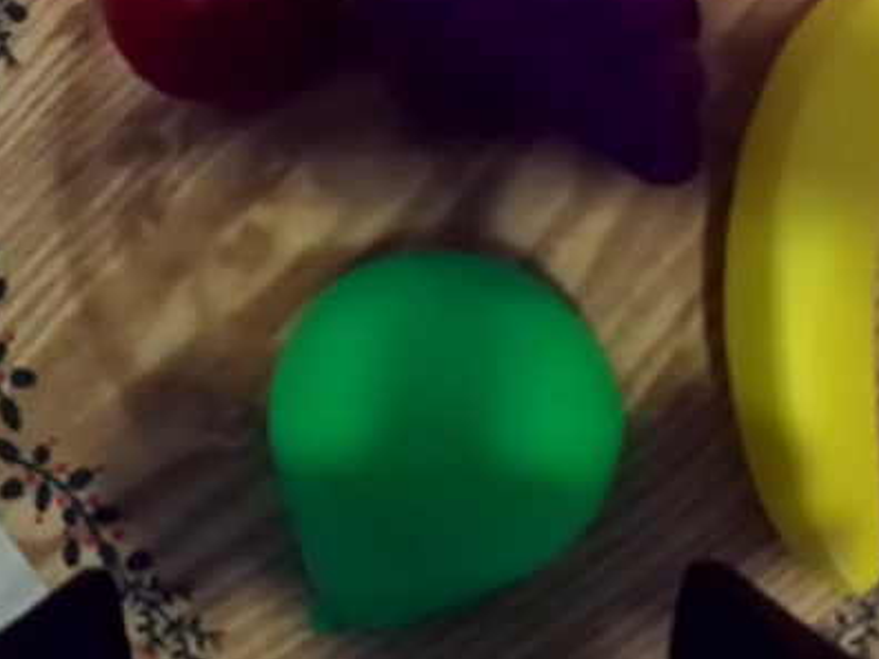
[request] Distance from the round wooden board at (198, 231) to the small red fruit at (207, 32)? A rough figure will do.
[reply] 52 mm
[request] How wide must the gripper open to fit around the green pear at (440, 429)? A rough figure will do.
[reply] 60 mm
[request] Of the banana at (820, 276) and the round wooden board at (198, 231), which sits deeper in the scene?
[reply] The round wooden board
